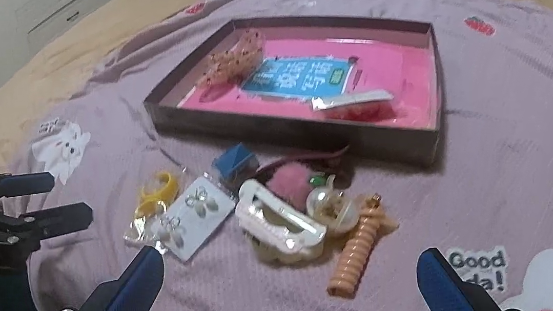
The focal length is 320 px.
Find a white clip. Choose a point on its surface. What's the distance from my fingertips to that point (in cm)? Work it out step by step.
Where the fingertips would meet: at (292, 250), depth ≈ 12.9 cm
White clip: at (299, 237), depth ≈ 20.9 cm
Forward = object depth − fingertip depth = 20.9 − 12.9 = 8.0 cm
Right of the fingertips ≈ 0.5 cm
Down from the fingertips ≈ 1.4 cm
Total distance = √(forward² + right² + down²) = √(8.0² + 0.5² + 1.4²) = 8.1 cm
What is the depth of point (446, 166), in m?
0.247
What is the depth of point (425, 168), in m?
0.250
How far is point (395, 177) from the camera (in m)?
0.251
